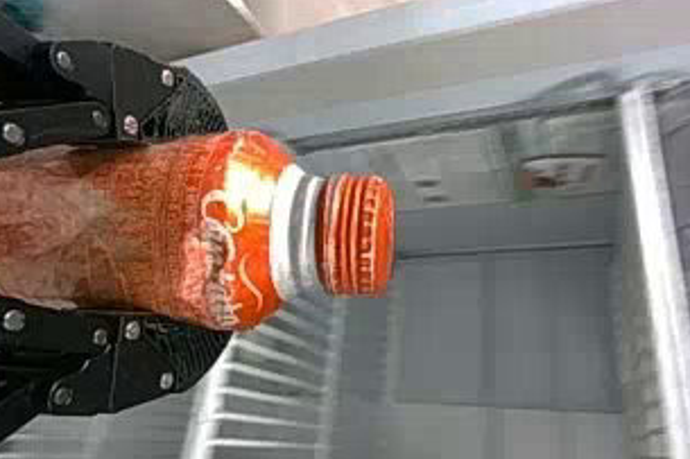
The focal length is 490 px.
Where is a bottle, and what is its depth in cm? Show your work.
Position in the image: (186, 229)
Endpoints: (185, 139), (185, 319)
Size in pixels = 319 - 139 = 180 px
Physical size: about 5.2 cm
Depth = focal length * physical size / size in pixels = 490 * 5.2 / 180 = 14.2 cm
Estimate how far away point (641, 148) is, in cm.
28.7
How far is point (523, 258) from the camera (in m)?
0.641
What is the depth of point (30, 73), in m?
0.113
